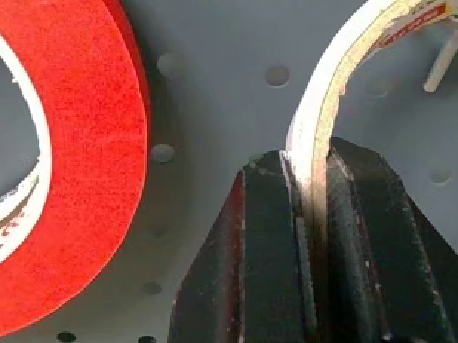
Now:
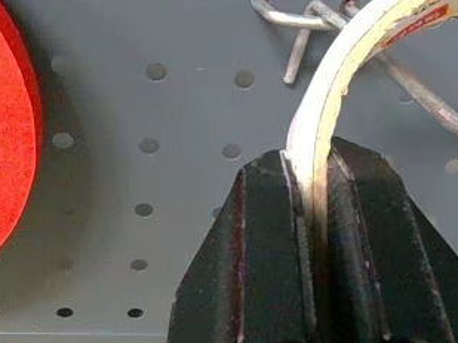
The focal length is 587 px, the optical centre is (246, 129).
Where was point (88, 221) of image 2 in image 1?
[183, 243]
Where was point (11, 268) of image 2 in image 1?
[94, 291]
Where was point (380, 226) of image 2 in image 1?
on the gripper
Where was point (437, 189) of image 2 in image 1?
out of view
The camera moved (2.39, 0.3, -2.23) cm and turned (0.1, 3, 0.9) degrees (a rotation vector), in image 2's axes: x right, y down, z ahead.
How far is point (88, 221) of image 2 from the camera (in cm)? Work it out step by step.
Match in image 1: (183, 243)
Lens distortion: small
Corrected for the turn = (183, 243) rotated by (-0.1, -3, -0.9) degrees = (154, 246)
Shift in x = 154 − 88 = 66 px
Pixels from centre = 154 − 246 = -92 px
Depth = (focal length × move right − pixels from centre × move ahead) ÷ shift = (587 × 2.39 − (-92) × (-2.23)) ÷ 66 = (1402.93 − 205.16) ÷ 66 = 1197.77 ÷ 66 = 18.1 cm
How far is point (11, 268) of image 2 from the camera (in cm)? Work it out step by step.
Match in image 1: (94, 291)
Lens distortion: small
Corrected for the turn = (94, 291) rotated by (-0.1, -3, -0.9) degrees = (63, 297)
Shift in x = 63 − 11 = 52 px
Pixels from centre = 63 − 246 = -183 px
Depth = (focal length × move right − pixels from centre × move ahead) ÷ shift = (587 × 2.39 − (-183) × (-2.23)) ÷ 52 = (1402.93 − 408.09) ÷ 52 = 994.84 ÷ 52 = 19.1 cm
